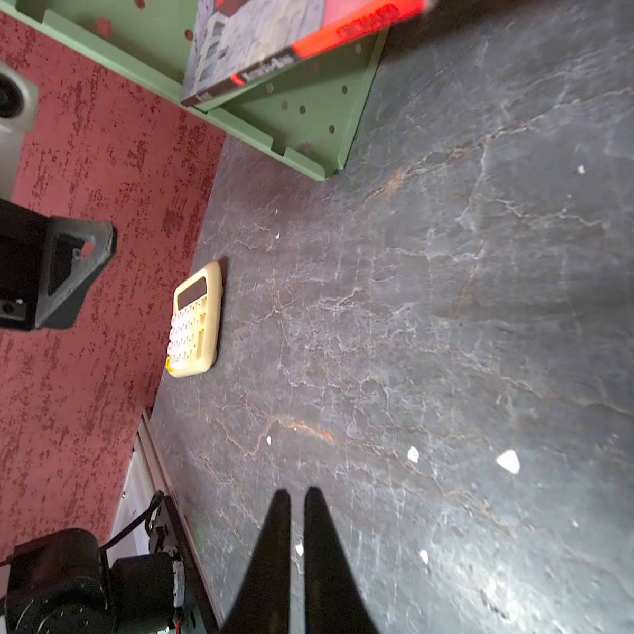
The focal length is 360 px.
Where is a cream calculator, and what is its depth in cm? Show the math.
Location: (196, 324)
Endpoints: (189, 375), (200, 269)
Apparent size = sqrt((200 - 189)^2 + (375 - 269)^2) = 107 px
True size: about 12.6 cm
Depth = focal length * true size / apparent size = 360 * 12.6 / 107 = 42.4 cm
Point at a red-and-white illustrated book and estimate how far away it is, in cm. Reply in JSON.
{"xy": [285, 44], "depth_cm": 10.6}
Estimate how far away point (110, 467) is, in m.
0.625
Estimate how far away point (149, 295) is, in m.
0.602
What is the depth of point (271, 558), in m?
0.070
